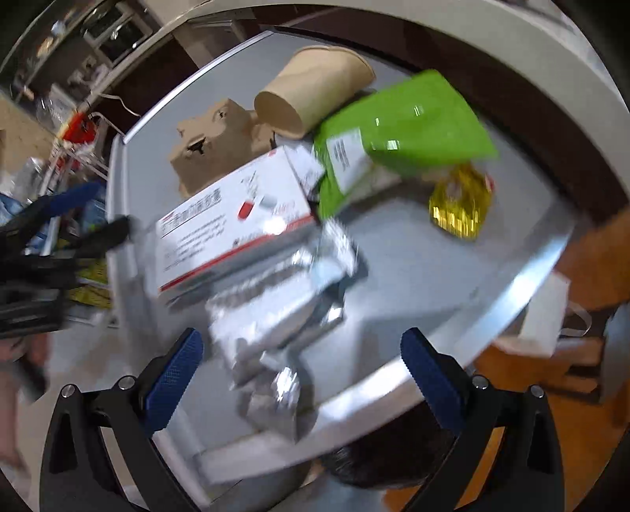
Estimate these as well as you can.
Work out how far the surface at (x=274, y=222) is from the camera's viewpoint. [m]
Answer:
0.146 m.
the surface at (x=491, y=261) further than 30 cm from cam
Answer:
No.
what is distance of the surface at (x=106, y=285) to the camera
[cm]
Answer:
44.4 cm.
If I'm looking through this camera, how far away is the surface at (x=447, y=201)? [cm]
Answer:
12.3 cm.
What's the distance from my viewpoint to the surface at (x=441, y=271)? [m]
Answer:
0.128 m.
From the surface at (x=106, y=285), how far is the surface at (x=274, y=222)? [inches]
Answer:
21.8 in.
